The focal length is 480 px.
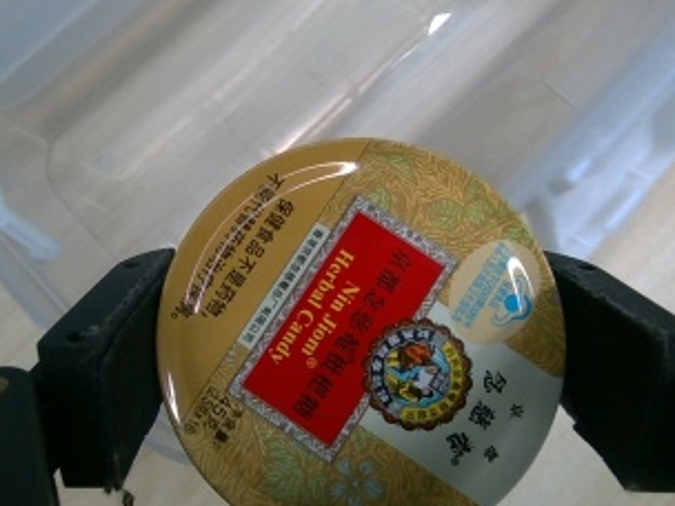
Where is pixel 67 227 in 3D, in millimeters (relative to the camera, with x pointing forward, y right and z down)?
(228, -132, -12)

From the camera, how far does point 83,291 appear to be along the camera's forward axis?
0.730 ft

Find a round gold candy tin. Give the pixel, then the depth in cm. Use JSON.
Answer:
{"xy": [360, 325], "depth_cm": 7.8}

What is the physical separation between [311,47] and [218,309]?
0.21 m

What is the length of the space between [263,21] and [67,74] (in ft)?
0.35

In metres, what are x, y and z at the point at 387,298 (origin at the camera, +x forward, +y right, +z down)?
(0.078, 0.008, 0.007)

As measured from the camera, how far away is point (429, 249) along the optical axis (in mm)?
79

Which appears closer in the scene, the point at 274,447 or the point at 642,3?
the point at 274,447

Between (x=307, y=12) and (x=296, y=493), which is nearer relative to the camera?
(x=296, y=493)

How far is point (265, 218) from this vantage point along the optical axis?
0.08 metres

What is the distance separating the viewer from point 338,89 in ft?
0.80

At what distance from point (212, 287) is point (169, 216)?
0.17 meters

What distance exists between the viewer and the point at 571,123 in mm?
246

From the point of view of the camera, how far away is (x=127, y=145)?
23.6 cm

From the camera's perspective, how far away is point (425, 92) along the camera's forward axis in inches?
9.69

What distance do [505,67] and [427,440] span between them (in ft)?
0.74

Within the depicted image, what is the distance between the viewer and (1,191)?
0.755 feet

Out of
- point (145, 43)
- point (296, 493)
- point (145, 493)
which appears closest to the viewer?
point (296, 493)
